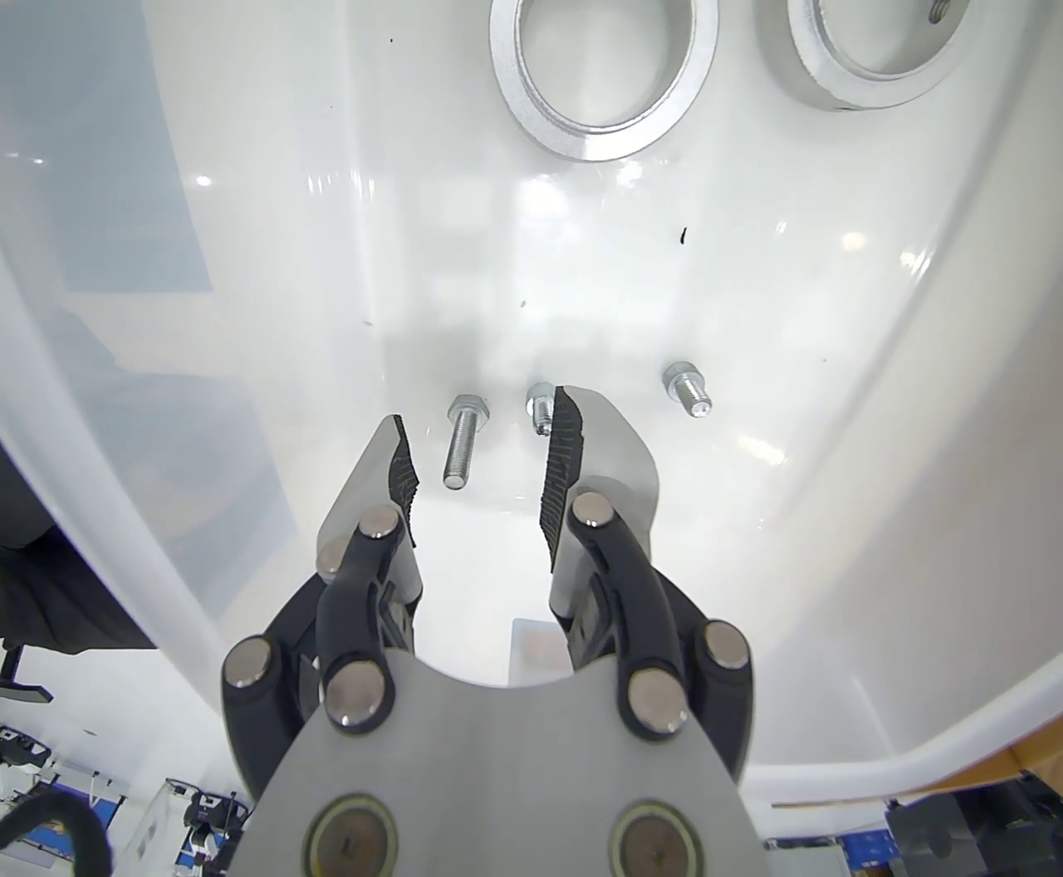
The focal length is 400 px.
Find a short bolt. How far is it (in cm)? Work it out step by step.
Pixel: (538, 407)
Opposite edges: (536, 433), (542, 382)
Apparent size = sqrt((542 - 536)**2 + (433 - 382)**2) = 51 px
True size ~ 1.9 cm
Distance = focal length * true size / apparent size = 400 * 1.9 / 51 = 14.9 cm
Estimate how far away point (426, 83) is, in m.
0.098
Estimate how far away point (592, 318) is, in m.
0.131
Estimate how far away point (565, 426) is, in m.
0.113
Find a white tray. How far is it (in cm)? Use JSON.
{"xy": [276, 276], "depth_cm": 12.8}
